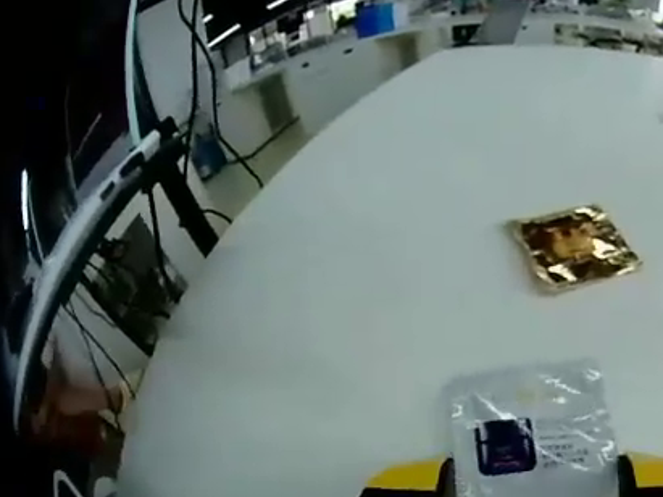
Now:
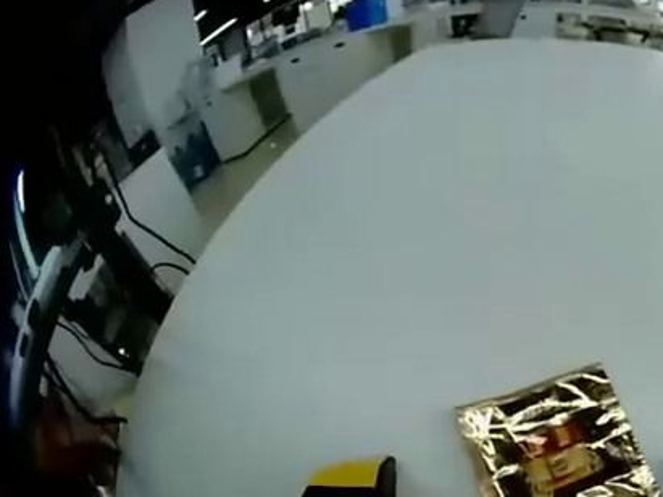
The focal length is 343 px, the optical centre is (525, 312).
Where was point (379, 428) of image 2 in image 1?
[455, 244]
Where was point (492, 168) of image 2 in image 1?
[519, 124]
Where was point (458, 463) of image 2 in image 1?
[514, 256]
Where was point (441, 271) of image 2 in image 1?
[492, 171]
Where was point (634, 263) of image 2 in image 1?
[622, 170]
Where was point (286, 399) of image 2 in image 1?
[374, 241]
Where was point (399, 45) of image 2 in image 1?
[406, 53]
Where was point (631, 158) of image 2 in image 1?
[619, 122]
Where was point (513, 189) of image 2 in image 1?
[536, 135]
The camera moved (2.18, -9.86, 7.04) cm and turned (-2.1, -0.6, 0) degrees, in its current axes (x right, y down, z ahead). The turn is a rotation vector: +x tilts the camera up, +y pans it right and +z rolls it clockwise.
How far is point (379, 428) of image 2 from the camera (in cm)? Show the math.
In image 1: (455, 244)
Lens distortion: too large to triangulate
Estimated depth ≈ 13.1 cm
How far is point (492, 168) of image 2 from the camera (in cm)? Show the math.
In image 1: (519, 124)
Lens distortion: too large to triangulate
Estimated depth ≈ 23.9 cm
